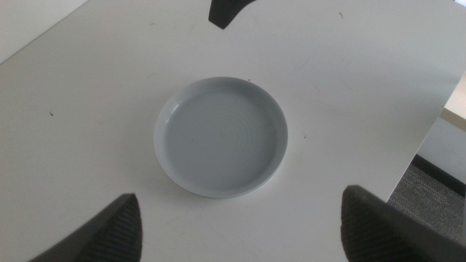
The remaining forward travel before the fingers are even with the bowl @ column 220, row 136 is 34.1 centimetres.
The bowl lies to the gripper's left.
